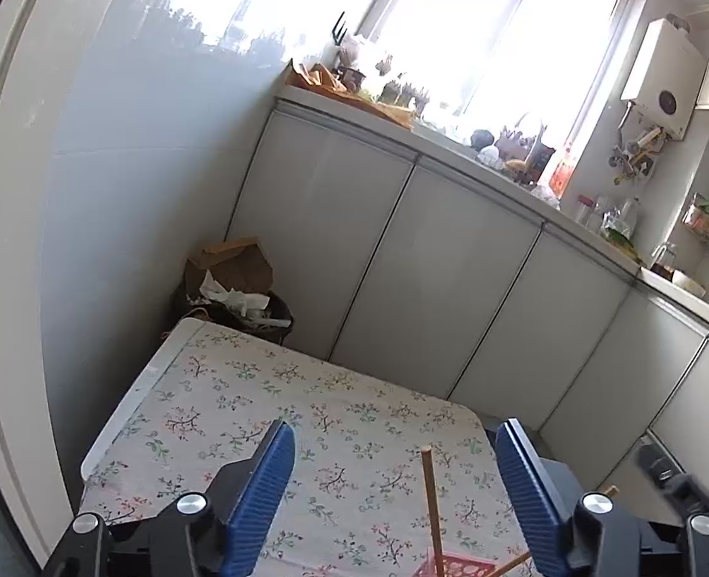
In this photo, of the spot at pixel (415, 216) and the spot at pixel (221, 67), the one closer to the camera is the spot at pixel (221, 67).
In this photo, of the spot at pixel (517, 279) and the spot at pixel (351, 453), the one closer to the camera is the spot at pixel (351, 453).
In this photo, of the spot at pixel (514, 467) and the spot at pixel (290, 260), the one closer to the camera is the spot at pixel (514, 467).
The 3D distance between the spot at pixel (670, 245) and the spot at pixel (415, 216) comes to 109.8 cm.
The depth of the spot at pixel (670, 245) is 117.0 cm.
